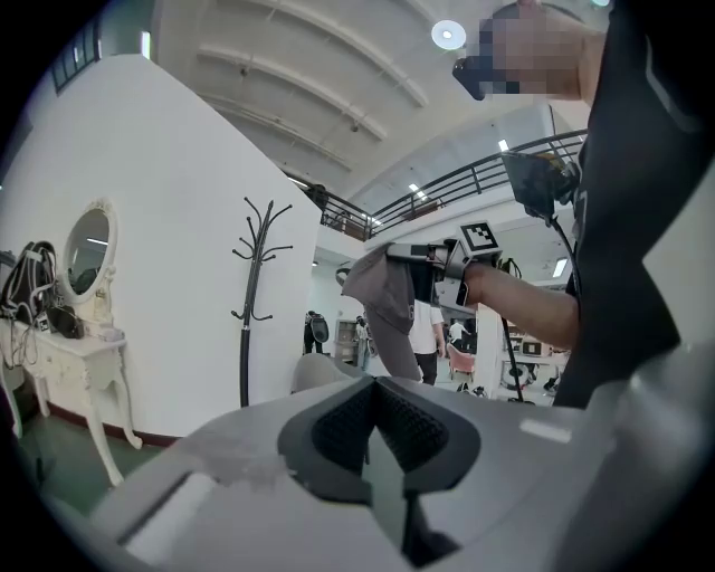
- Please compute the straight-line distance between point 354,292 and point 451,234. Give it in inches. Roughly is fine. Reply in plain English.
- Between point 354,292 and point 451,234, the distance is 101 in.
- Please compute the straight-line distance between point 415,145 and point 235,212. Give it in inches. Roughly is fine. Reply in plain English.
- Between point 415,145 and point 235,212, the distance is 167 in.
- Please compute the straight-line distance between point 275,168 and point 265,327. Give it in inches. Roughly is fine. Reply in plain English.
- Between point 275,168 and point 265,327, the distance is 54 in.
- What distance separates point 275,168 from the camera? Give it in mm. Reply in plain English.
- Along the camera's viewing axis, point 275,168 is 1238 mm out.
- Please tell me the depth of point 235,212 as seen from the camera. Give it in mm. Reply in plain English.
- The depth of point 235,212 is 1037 mm.
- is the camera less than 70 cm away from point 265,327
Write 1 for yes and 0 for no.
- 0
